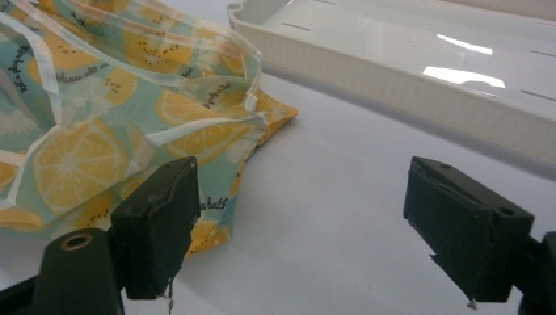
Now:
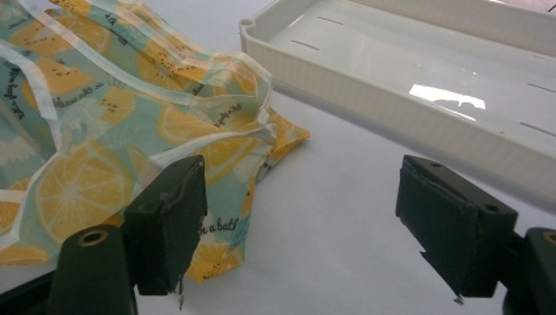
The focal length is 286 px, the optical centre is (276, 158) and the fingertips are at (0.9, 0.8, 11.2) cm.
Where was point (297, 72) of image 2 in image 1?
[284, 52]
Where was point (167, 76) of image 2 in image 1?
[156, 62]
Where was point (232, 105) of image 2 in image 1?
[221, 84]
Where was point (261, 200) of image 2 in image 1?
[249, 177]
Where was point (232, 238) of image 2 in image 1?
[221, 216]
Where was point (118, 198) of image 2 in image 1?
[113, 174]
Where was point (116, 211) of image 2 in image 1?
[110, 186]
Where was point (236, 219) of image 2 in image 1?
[225, 199]
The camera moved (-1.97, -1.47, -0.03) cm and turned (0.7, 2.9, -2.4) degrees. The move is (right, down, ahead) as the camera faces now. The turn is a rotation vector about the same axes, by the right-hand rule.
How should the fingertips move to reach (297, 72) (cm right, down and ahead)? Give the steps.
In image 1: (284, 52)
Lens distortion: small
Corrected for the turn = (284, 52) rotated by (-0.7, -2.9, 2.4) degrees = (274, 56)
Shift in x = 274 - 297 = -23 px
Pixels from centre = 274 - 276 = -2 px
Depth = (focal length * move right - pixels from centre * move ahead) / shift = (286 * (-1.97) - (-2) * (-0.03)) / (-23) = (-563.42 - 0.06) / (-23) = -563.48 / (-23) = 24.5 cm
Right of the camera = (x - centre x) * depth / focal length = (297 - 276) * 24.5 / 286 = 1.8 cm
Down from the camera = (y - centre y) * depth / focal length = (72 - 158) * 24.5 / 286 = -7.4 cm
From the fingertips = (right, down, depth) - fingertips = (1.8, -7.4, 24.5) - (0.9, 0.8, 11.2) = (0.9, -8.2, 13.3) cm
Between the fingers? no
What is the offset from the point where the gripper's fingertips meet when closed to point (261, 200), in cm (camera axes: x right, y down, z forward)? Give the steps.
In image 1: (249, 177)
Lens distortion: small
Corrected for the turn = (249, 177) rotated by (-0.7, -2.9, 2.4) degrees = (233, 179)
Shift in x = 233 - 261 = -28 px
Pixels from centre = 233 - 276 = -43 px
Depth = (focal length * move right - pixels from centre * move ahead) / shift = (286 * (-1.97) - (-43) * (-0.03)) / (-28) = (-563.42 - 1.29) / (-28) = -564.71 / (-28) = 20.2 cm
Right of the camera = (x - centre x) * depth / focal length = (261 - 276) * 20.2 / 286 = -1.1 cm
Down from the camera = (y - centre y) * depth / focal length = (200 - 158) * 20.2 / 286 = 3.0 cm
From the fingertips = (right, down, depth) - fingertips = (-1.1, 3.0, 20.2) - (0.9, 0.8, 11.2) = (-2.0, 2.2, 9.0) cm
Between the fingers? no
